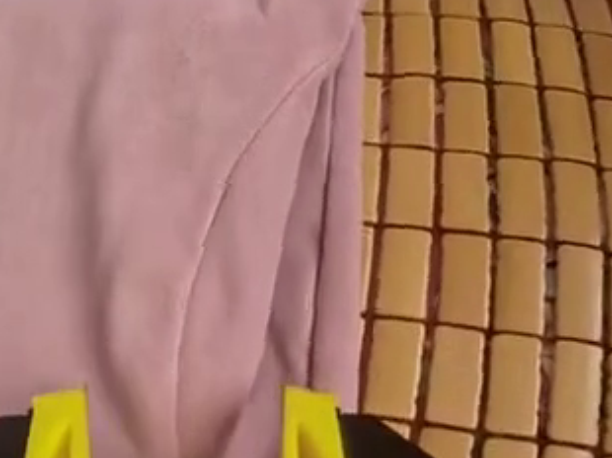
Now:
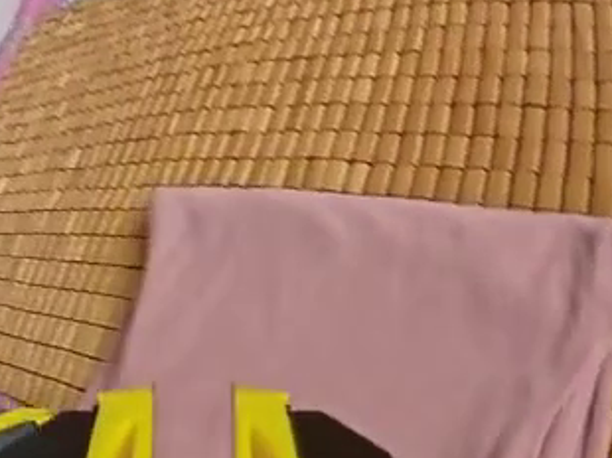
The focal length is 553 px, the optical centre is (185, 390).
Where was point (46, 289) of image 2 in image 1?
out of view
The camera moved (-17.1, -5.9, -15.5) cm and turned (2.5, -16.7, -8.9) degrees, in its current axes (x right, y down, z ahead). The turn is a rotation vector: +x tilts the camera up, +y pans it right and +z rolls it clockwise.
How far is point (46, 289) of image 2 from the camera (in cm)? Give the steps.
Match in image 1: out of view, so can't triangulate
Depth by eye: about 80.5 cm
